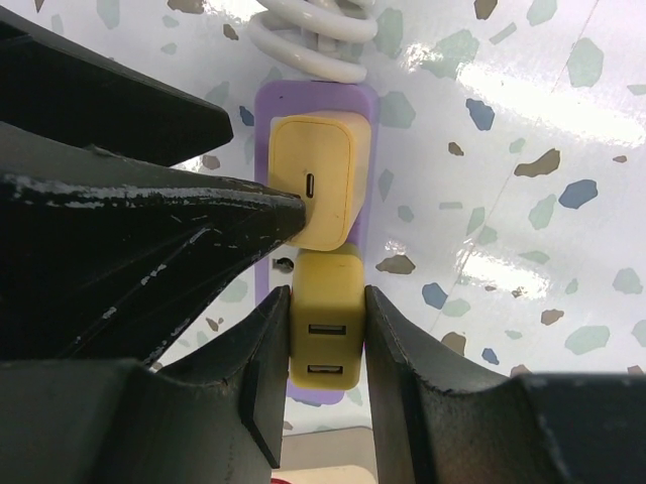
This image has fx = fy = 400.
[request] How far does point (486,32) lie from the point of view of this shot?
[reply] 16.2 cm
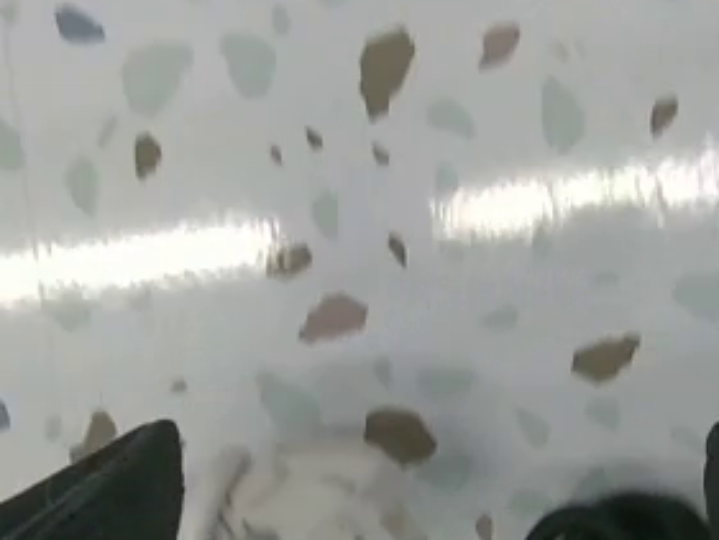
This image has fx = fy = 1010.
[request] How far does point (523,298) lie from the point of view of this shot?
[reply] 27.7 cm
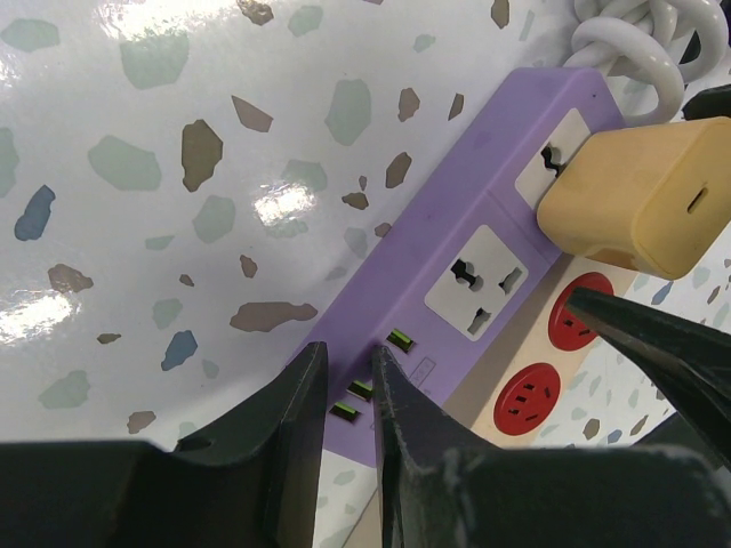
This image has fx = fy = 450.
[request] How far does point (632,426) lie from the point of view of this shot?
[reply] 31.4 cm
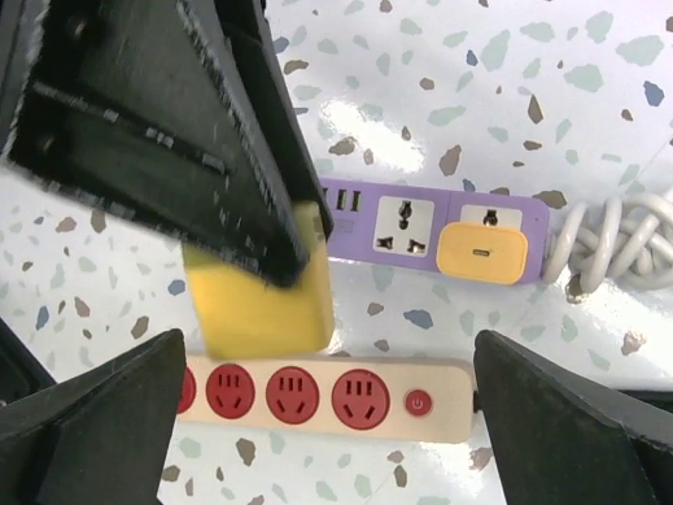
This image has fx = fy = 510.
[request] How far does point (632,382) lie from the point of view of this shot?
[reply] 28.9 cm
